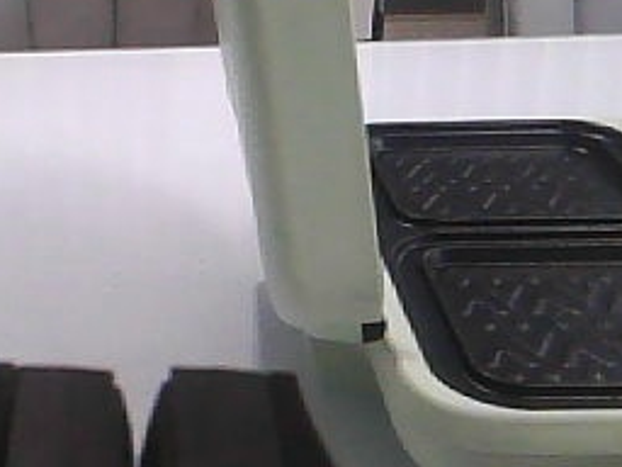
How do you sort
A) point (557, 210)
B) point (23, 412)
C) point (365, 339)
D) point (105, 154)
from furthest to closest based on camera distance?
point (105, 154), point (557, 210), point (365, 339), point (23, 412)

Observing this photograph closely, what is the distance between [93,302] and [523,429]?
0.238m

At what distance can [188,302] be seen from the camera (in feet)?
1.805

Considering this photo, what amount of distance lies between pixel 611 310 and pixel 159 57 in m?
0.521

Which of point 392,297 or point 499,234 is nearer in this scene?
point 392,297

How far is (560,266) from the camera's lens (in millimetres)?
477

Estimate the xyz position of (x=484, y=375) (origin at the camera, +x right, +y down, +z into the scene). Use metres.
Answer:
(0.054, 0.044, 0.391)

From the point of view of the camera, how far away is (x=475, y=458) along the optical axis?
1.247 feet

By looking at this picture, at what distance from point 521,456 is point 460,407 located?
2.3 centimetres

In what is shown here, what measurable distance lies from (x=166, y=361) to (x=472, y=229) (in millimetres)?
136

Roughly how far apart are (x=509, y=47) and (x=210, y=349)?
1.602 feet

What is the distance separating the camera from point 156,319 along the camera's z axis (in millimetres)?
535

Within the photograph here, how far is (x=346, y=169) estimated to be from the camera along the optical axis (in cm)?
33.3

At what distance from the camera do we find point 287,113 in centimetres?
32.5

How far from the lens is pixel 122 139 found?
73.1 centimetres

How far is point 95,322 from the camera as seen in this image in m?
0.531

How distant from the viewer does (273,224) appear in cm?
34.3

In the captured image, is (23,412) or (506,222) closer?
(23,412)

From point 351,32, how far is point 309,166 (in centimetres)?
3.9

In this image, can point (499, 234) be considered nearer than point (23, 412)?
No

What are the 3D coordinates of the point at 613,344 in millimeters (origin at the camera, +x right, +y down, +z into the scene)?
(100, 37, 426)

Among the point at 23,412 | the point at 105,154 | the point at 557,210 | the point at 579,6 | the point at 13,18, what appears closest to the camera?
the point at 23,412

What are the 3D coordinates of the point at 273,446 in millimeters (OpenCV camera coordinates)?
(-3, 18, 102)
